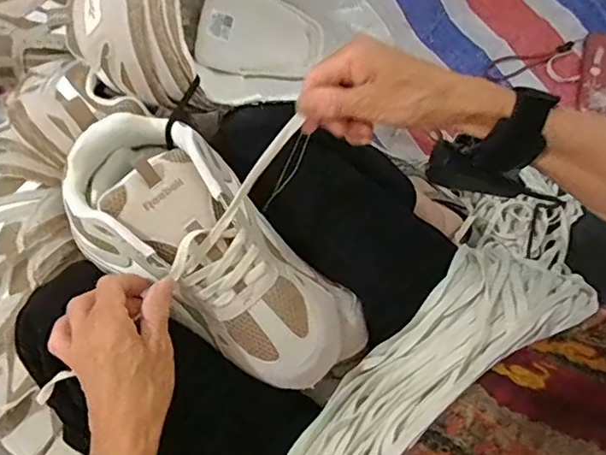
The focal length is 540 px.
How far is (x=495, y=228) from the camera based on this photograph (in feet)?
2.395

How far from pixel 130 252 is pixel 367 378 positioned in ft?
0.693

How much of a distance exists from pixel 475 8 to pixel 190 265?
70.7 cm

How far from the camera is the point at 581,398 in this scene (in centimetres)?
30.7

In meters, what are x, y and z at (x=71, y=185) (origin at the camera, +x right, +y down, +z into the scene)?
(-0.177, -0.032, 0.410)

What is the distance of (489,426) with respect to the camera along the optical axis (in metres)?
0.343

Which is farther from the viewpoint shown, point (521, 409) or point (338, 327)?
point (338, 327)

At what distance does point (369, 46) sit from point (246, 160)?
0.474 ft

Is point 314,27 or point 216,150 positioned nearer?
point 216,150

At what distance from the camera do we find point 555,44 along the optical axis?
859 mm

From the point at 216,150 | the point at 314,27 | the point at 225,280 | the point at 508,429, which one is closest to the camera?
the point at 508,429

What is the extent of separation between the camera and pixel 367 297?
0.473 meters

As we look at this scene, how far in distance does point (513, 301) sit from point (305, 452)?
19.6 centimetres

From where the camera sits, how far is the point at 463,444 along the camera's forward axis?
34.1 cm

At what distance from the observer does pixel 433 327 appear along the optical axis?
433mm

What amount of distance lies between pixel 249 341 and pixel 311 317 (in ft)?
0.170

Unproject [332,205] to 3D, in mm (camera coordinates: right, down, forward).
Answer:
(25, -19, 471)

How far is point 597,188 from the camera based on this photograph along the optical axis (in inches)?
14.22

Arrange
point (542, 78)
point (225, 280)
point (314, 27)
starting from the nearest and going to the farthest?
point (225, 280) → point (314, 27) → point (542, 78)

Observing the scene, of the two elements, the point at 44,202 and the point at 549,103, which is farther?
the point at 44,202

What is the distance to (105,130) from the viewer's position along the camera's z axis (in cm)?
41.8

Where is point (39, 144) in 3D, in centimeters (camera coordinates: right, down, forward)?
(-24.0, -7.6, 48.9)

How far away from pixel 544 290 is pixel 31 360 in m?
0.412
